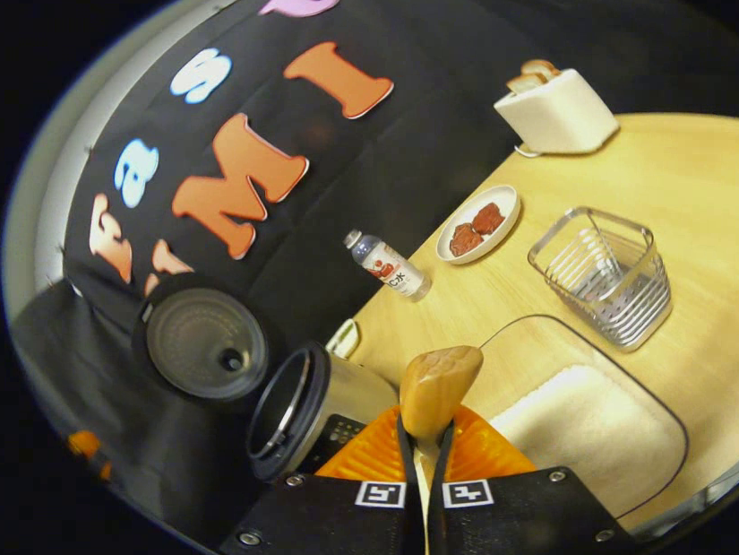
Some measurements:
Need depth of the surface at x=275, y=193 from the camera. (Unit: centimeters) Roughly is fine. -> 72
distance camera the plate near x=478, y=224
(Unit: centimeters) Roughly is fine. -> 54
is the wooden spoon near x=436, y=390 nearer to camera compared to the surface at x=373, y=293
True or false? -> True.
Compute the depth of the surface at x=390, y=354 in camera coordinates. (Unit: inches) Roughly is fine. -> 22
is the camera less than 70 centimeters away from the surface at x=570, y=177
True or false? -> True.
